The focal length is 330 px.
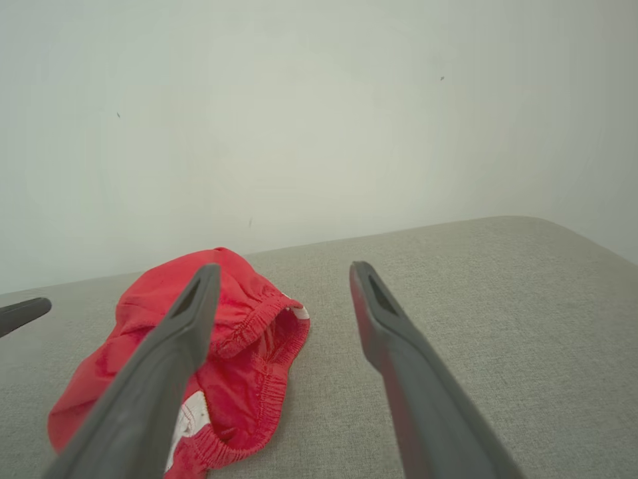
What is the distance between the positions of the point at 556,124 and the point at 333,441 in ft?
2.203

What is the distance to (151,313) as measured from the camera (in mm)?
213

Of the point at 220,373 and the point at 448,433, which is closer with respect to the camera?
the point at 448,433

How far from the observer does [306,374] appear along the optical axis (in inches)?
10.51

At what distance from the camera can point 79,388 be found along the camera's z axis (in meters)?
0.194

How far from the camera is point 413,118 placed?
0.607 metres

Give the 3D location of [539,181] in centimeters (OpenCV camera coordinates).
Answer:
(42.1, -11.1, 65.2)

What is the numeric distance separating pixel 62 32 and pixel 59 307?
46.8 centimetres

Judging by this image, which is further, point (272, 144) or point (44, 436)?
point (272, 144)

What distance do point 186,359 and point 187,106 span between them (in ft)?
1.997

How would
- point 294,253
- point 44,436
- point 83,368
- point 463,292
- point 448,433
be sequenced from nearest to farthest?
point 448,433 → point 83,368 → point 44,436 → point 463,292 → point 294,253

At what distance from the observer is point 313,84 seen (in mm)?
581

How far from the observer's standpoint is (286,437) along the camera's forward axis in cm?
22.1

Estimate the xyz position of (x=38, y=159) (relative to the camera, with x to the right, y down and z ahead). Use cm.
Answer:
(-55.4, -16.0, 60.7)

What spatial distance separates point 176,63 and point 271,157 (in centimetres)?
22.2

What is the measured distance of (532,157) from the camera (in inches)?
25.05

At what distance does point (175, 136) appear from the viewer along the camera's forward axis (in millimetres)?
602

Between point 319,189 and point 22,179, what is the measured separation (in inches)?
23.89

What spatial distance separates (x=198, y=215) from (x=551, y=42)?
0.694m

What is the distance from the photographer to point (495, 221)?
1.708 feet

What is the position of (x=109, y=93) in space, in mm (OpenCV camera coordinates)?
(-376, -263, 573)

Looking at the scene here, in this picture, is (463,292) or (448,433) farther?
(463,292)

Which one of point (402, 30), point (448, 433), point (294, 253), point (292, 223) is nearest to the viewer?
point (448, 433)
